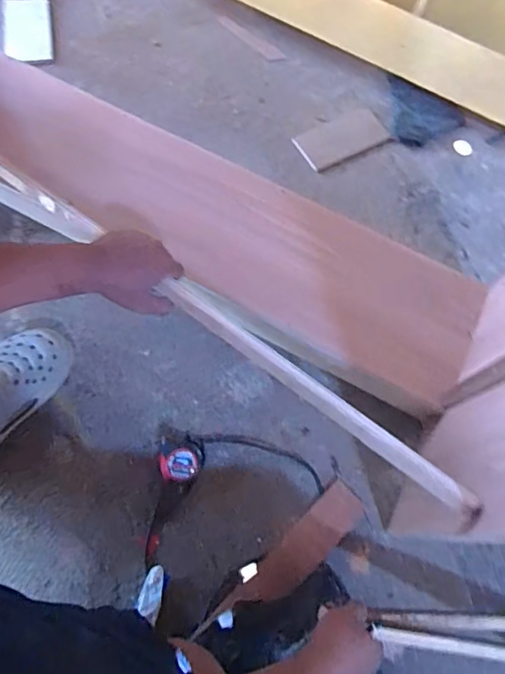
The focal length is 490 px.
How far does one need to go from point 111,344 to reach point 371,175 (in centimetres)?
66.5

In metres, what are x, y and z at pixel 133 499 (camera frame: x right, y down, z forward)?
(-0.191, 0.262, 0.819)

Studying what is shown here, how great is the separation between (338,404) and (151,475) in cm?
39.0

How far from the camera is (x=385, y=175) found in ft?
3.53

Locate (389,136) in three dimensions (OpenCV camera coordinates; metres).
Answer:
(0.319, -0.467, 1.110)

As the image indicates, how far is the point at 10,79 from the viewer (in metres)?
1.00

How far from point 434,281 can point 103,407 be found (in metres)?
0.63

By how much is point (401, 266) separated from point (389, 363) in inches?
7.67

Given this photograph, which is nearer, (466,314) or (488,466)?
(488,466)

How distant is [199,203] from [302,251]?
0.22 m

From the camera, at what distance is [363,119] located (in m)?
1.12

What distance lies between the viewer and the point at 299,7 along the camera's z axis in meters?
1.12

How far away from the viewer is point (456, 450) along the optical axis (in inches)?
27.22

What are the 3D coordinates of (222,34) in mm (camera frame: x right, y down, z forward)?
(-73, -760, 1196)

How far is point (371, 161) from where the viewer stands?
1.09 m

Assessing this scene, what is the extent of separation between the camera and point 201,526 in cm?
81.0

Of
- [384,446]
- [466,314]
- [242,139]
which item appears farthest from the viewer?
[242,139]

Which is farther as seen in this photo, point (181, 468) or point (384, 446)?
point (181, 468)

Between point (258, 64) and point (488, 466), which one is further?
point (258, 64)

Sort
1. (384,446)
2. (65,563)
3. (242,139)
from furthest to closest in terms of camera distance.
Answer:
(242,139)
(65,563)
(384,446)

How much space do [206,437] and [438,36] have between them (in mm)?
980

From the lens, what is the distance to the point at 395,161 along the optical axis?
1.09 m

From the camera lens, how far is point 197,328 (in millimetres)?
910
